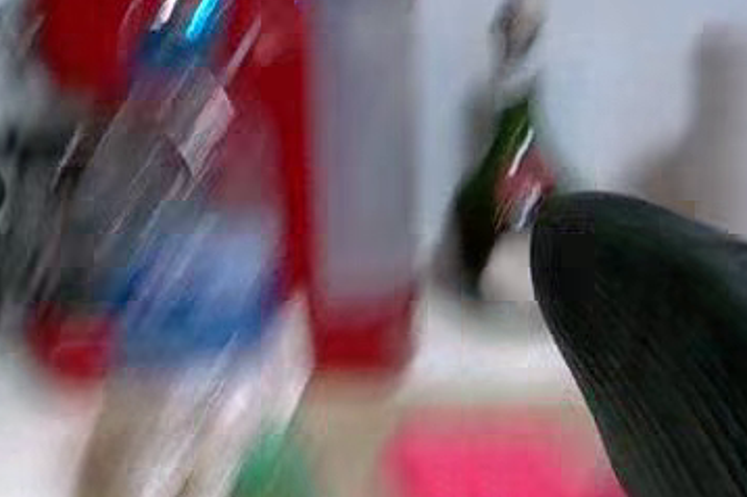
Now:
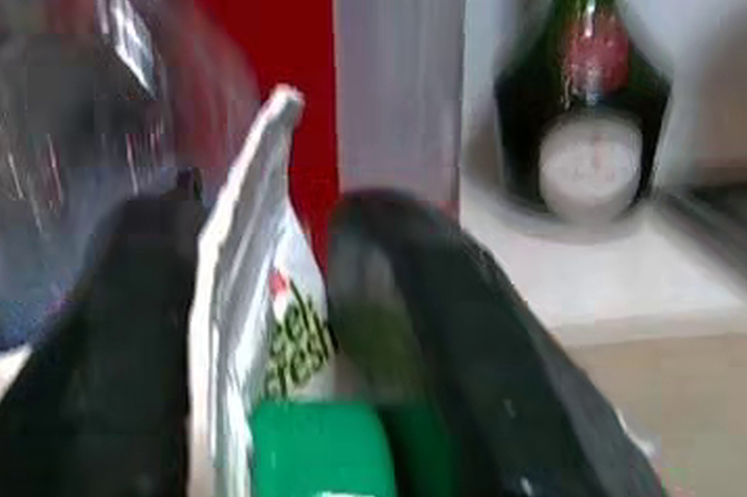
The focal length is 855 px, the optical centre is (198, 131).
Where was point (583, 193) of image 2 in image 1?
[515, 296]
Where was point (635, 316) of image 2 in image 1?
[549, 384]
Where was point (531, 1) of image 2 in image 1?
[476, 147]
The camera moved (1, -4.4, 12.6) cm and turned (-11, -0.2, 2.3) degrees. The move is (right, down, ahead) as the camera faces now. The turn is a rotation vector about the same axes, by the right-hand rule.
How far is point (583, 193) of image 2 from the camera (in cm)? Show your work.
Match in image 1: (515, 296)
Lens distortion: small
Without the rotation = (515, 296) rotated by (11, 0.2, -2.3) degrees = (516, 117)
Shift in y = 117 − 193 = -76 px
Pixels from centre = 117 − 131 = -14 px
Depth = (focal length × move down − pixels from centre × move ahead) / shift = (855 × (-4.4) − (-14) × 12.6) / (-76) = (-3762 − (-176.4)) / (-76) = -3585.6 / (-76) = 47.2 cm
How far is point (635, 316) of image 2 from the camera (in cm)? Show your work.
Match in image 1: (549, 384)
Lens distortion: small
Without the rotation = (549, 384) rotated by (11, 0.2, -2.3) degrees = (546, 200)
Shift in y = 200 − 316 = -116 px
Pixels from centre = 200 − 131 = 69 px
Depth = (focal length × move down − pixels from centre × move ahead) / shift = (855 × (-4.4) − 69 × 12.6) / (-116) = (-3762 − 869.4) / (-116) = -4631.4 / (-116) = 39.9 cm
